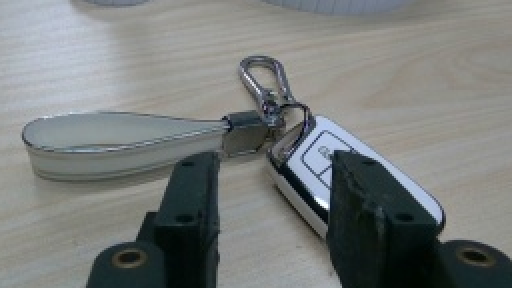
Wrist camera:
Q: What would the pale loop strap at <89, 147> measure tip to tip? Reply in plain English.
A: Measured end to end, the pale loop strap at <89, 147> is approximately 6.9 centimetres.
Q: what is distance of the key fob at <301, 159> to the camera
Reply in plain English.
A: The camera sees the key fob at <301, 159> at a depth of 15.9 centimetres.
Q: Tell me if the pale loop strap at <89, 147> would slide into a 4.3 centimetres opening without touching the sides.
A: Yes
